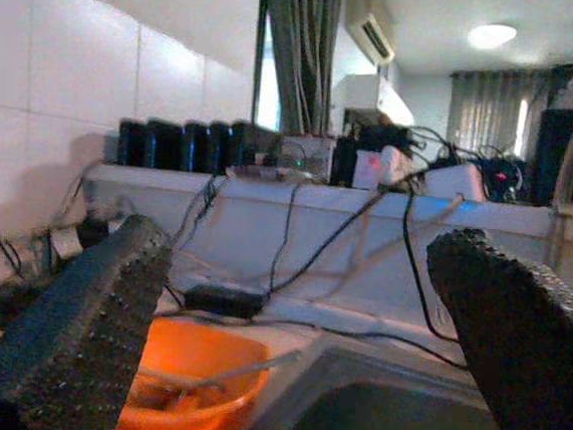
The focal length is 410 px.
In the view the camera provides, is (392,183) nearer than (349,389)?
No

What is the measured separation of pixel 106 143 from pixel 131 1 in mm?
347

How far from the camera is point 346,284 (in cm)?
63.0

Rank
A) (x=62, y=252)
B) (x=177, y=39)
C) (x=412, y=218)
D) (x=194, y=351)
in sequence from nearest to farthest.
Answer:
(x=194, y=351)
(x=412, y=218)
(x=62, y=252)
(x=177, y=39)

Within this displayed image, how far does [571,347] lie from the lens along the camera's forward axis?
63mm

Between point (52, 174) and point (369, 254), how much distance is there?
0.662 meters

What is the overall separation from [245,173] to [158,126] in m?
0.304

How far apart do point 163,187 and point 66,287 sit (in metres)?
0.744

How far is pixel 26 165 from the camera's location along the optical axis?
77.1cm

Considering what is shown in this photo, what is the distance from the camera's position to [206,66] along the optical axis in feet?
3.939

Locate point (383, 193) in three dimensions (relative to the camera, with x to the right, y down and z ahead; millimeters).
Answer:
(139, -31, 580)

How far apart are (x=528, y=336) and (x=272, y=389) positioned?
1.463 ft

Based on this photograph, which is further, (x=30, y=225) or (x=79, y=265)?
(x=30, y=225)

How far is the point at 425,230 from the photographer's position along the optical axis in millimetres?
563

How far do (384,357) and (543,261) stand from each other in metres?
0.239

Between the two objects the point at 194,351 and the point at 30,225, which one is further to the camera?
the point at 30,225

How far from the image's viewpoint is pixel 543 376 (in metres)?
0.068

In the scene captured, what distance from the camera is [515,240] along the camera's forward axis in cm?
52.1

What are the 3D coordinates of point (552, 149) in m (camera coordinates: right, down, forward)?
(0.380, -0.094, 0.581)

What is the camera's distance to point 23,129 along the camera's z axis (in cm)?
75.7

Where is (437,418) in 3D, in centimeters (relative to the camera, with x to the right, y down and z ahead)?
(18.3, 24.7, 49.7)

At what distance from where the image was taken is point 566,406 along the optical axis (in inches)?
2.52

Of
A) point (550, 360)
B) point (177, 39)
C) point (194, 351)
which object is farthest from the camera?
point (177, 39)
